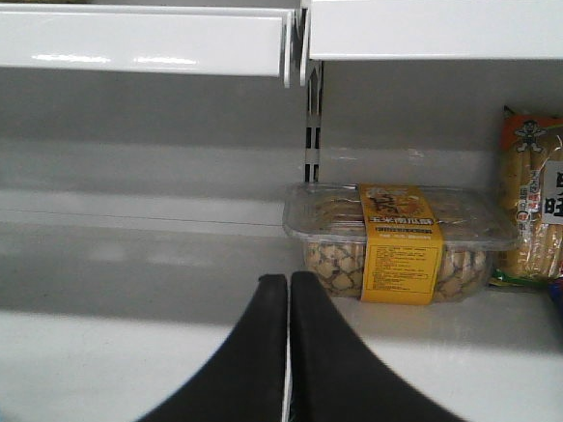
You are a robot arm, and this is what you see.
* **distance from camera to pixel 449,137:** 58 cm
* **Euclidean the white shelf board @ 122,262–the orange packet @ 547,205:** 50 cm
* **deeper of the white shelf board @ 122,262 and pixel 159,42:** the white shelf board @ 122,262
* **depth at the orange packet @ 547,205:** 53 cm
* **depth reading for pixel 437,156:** 59 cm
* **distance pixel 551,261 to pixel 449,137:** 18 cm
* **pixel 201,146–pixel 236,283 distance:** 19 cm
